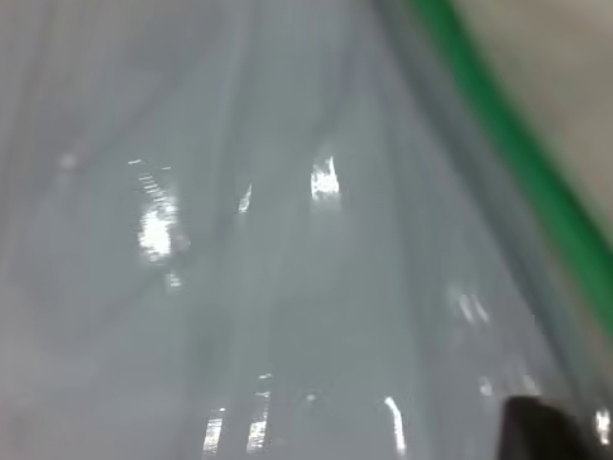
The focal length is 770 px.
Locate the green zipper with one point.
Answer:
[545,196]

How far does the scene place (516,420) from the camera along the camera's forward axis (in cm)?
11.5

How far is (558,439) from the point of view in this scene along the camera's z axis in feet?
0.36

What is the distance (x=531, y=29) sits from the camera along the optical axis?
20.7 cm

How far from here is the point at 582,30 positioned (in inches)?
8.09

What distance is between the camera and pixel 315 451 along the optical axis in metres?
0.20

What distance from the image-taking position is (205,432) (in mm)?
213
